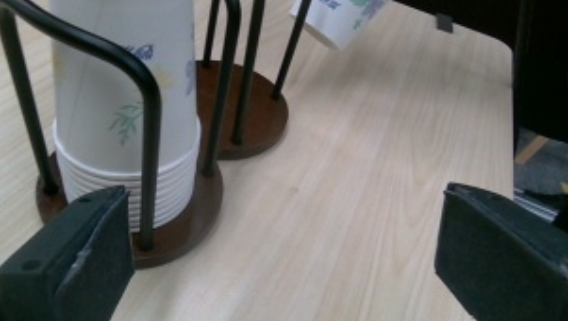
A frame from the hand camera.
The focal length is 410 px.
(1) Would you say the spot at pixel <191, 85> or the spot at pixel <353, 21> is farther from the camera?
Solution: The spot at pixel <353, 21>
(2) Okay, the spot at pixel <408, 229> versus the spot at pixel <417, 110>: which one's closer to the camera?
Solution: The spot at pixel <408, 229>
(3) From where this photo was taken, how far away is the spot at pixel <295, 104> (inches)?
Solution: 13.7 inches
(4) What's the camera depth reading for the spot at pixel <193, 182> (inches)?
Solution: 9.2 inches
